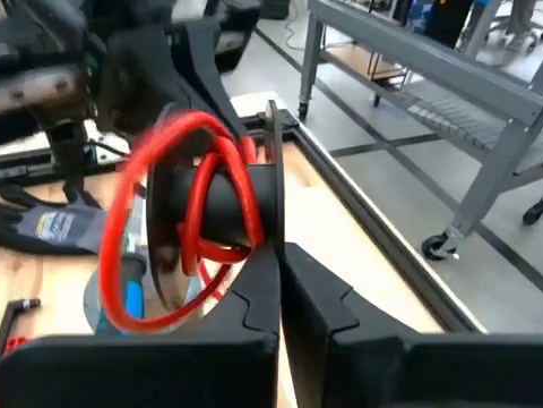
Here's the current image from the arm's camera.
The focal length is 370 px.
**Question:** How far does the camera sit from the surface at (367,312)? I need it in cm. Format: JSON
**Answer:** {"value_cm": 6.7}

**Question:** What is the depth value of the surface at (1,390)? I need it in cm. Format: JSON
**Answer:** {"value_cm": 3.3}

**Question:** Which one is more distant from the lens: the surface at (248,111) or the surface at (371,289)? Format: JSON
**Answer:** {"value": "surface at (248,111)"}

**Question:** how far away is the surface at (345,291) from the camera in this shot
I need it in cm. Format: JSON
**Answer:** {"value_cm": 7.4}

